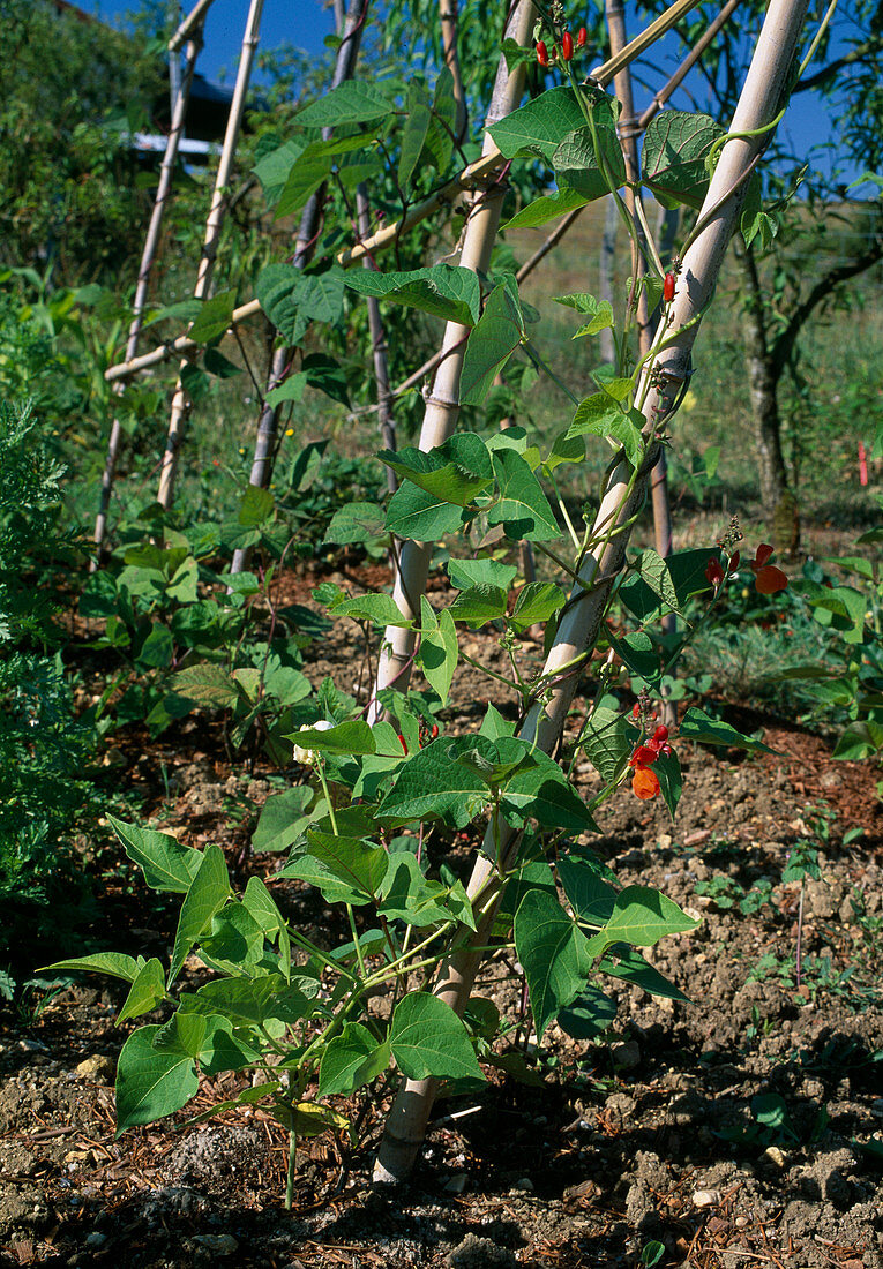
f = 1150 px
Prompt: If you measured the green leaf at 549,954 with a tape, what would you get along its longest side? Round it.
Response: It comes to about 0.12 metres.

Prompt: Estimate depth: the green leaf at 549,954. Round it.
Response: Roughly 0.96 metres from the viewpoint.

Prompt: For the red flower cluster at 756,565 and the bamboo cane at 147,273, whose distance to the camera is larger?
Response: The bamboo cane is more distant.

